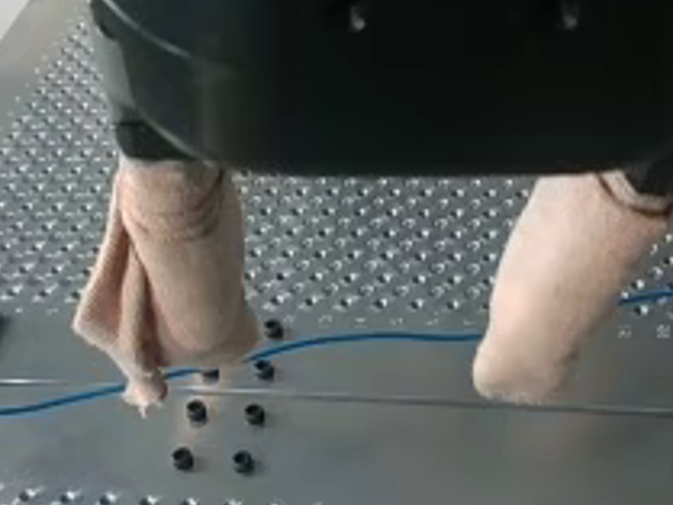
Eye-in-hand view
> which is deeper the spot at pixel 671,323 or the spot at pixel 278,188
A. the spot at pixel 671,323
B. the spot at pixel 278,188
B
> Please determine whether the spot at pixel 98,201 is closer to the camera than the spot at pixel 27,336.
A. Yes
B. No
B
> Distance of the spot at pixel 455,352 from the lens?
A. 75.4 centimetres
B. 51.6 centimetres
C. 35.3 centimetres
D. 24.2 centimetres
B
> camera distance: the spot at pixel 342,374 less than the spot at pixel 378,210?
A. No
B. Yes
B
